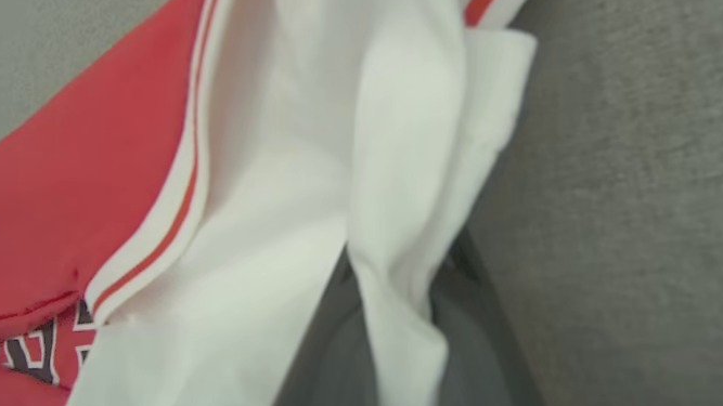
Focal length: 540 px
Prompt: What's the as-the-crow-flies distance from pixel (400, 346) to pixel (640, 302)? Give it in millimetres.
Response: 42 millimetres

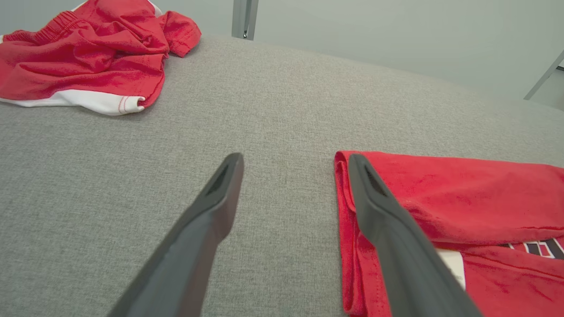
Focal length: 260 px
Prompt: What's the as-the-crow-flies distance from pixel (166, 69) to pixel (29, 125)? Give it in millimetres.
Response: 137 millimetres

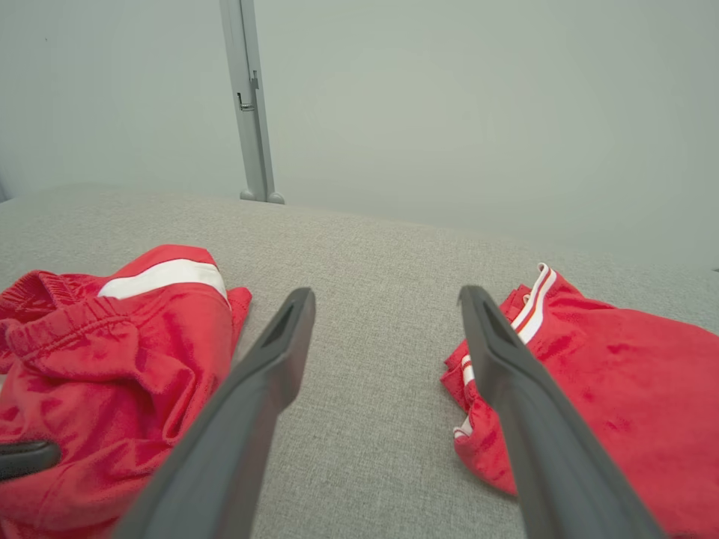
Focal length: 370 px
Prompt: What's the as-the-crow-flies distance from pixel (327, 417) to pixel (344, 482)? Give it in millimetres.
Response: 37 millimetres

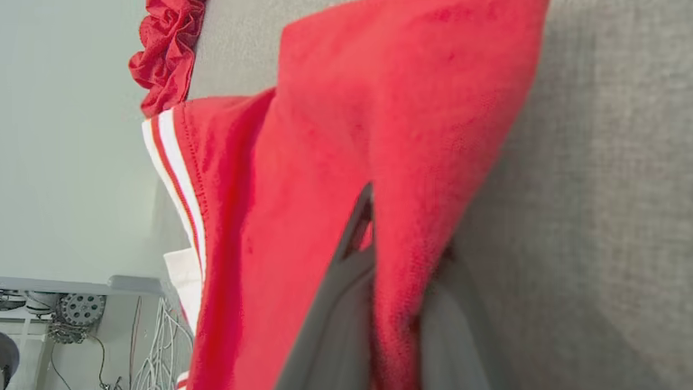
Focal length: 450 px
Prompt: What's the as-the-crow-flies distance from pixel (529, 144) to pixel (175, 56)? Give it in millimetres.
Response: 393 millimetres

